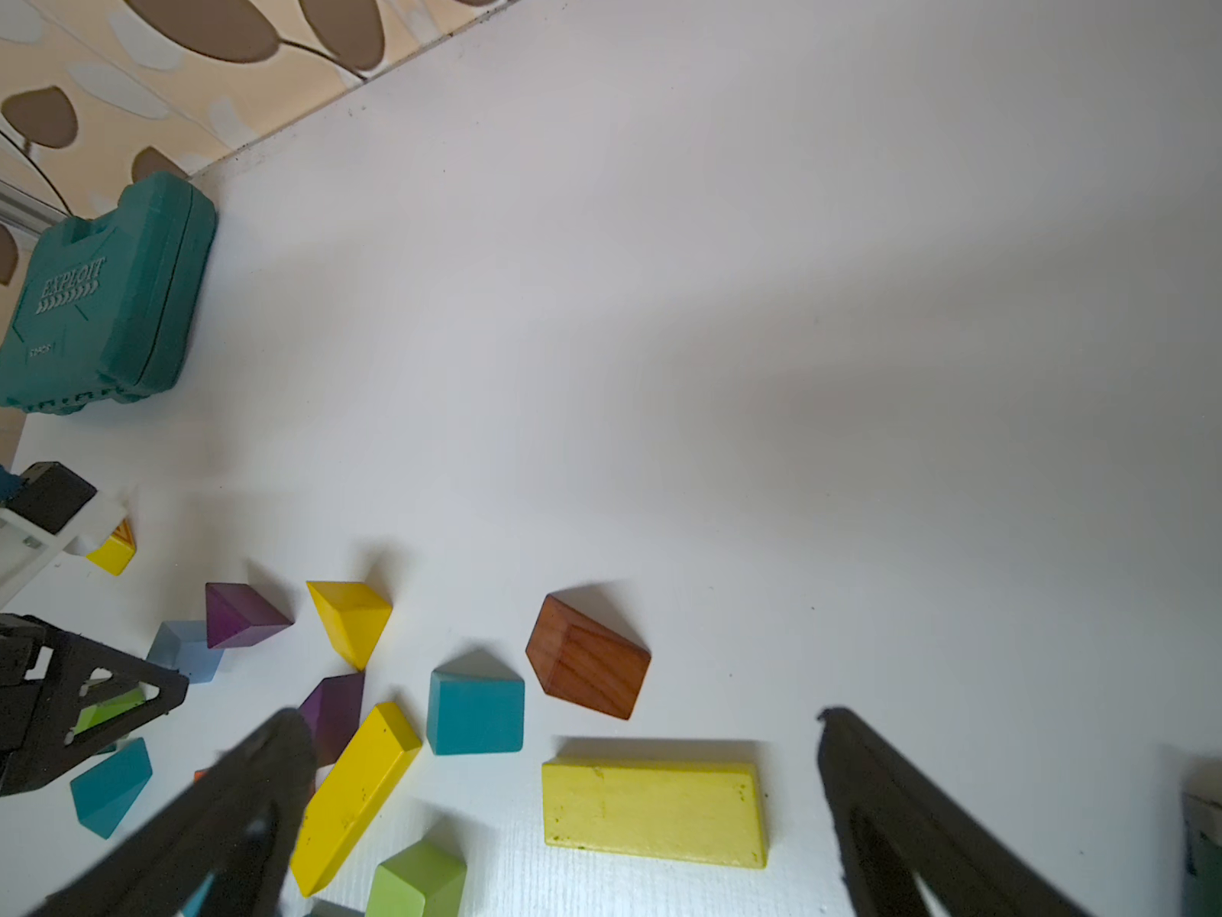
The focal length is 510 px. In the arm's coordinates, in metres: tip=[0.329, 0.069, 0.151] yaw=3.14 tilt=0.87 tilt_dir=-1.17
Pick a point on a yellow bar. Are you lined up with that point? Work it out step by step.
Yellow bar: pixel (654, 811)
Going straight down, the gripper lands at: (700, 681)
Error right in the image ≈ -0.019 m
Error up in the image ≈ -0.045 m
Image right, in the arm's axes = (cos(yaw), sin(yaw)) = (cos(3.14), sin(3.14)) = (-1.000, 0.002)
Image up, in the arm's axes = (-sin(yaw), cos(yaw)) = (-0.002, -1.000)
Move = error right × image right + error up × image up = -0.019 × (-1.000, 0.002) + (-0.045) × (-0.002, -1.000) = (0.019, 0.045) m
New position = tip + move = (0.329, 0.069) + (0.019, 0.045) = (0.348, 0.114) m
Length of the move = √(0.019² + 0.045²) = 0.049 m
Lined up (within 0.02 m)? 0.049 ≥ 0.02, so no
